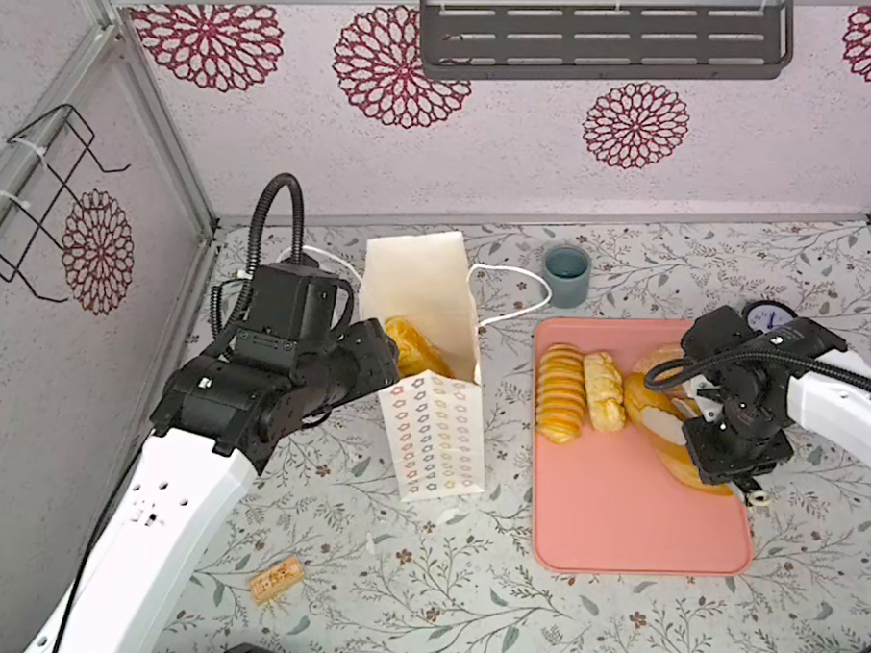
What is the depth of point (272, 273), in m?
0.545
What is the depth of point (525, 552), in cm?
87.6
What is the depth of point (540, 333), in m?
1.087
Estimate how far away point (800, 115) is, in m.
1.134
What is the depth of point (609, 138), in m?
1.169
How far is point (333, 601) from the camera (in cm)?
84.3
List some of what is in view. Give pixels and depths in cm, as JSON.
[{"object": "small wooden block", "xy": [288, 573], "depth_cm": 84.6}]
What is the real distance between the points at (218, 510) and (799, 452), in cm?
77.3
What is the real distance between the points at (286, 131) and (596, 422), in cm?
66.6
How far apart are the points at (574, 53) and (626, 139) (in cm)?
25.3
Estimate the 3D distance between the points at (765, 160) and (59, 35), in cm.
104.3
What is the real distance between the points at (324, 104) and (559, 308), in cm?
48.1
